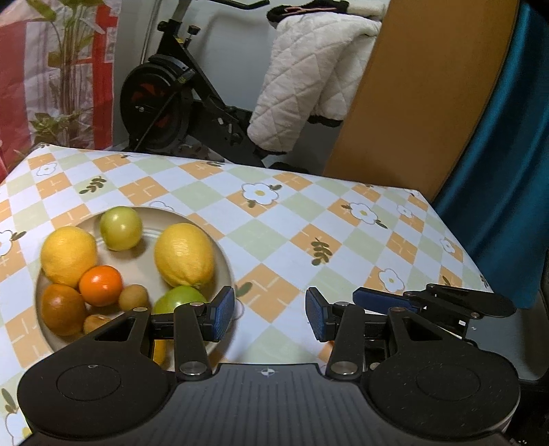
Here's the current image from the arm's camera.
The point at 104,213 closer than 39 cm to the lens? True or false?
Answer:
True.
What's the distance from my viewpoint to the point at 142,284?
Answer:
22.0 cm.
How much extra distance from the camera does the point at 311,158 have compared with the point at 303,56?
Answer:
63.2 cm.
